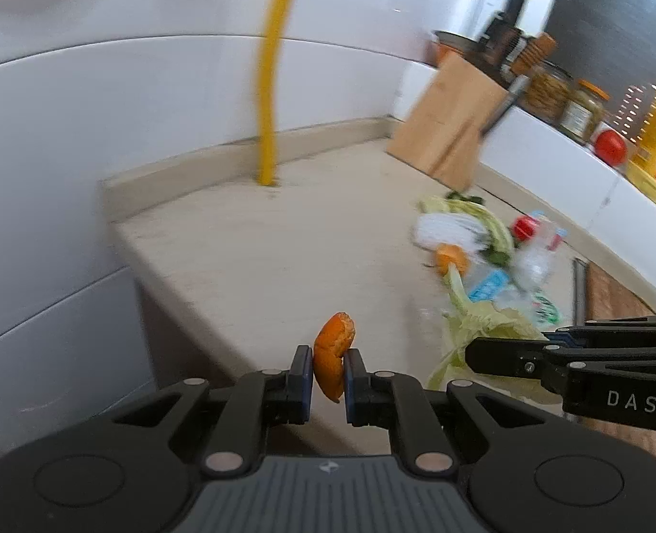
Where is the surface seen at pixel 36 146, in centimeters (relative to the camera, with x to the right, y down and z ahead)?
(-22.9, -9.6, 20.0)

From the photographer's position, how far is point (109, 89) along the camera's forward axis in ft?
0.753

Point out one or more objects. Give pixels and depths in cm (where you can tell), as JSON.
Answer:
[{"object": "yellow pipe", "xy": [266, 86], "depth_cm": 35.2}, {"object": "tomato", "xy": [611, 147], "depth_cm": 46.2}, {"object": "wooden knife block", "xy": [450, 118], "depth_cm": 51.0}, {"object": "wooden board", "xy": [613, 290], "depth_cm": 42.3}, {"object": "curled orange peel", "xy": [333, 353]}, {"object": "beige counter", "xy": [287, 247], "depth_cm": 33.4}]

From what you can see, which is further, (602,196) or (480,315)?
(602,196)

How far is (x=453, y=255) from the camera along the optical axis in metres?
0.354

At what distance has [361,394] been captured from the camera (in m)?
0.102

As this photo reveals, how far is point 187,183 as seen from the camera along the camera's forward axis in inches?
13.80

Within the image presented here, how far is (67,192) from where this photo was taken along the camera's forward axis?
9.76 inches

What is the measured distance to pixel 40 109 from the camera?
0.185m

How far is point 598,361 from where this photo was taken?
11.1cm

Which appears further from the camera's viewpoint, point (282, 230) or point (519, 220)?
point (519, 220)

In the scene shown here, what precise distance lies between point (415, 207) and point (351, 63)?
0.790 ft

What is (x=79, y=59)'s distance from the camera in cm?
18.9

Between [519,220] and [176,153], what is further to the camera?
[519,220]

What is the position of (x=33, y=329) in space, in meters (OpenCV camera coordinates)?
(-0.308, 0.064, 0.274)

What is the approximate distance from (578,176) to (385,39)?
16.24 inches

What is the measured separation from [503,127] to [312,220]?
433mm

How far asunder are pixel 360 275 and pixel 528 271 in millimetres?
198
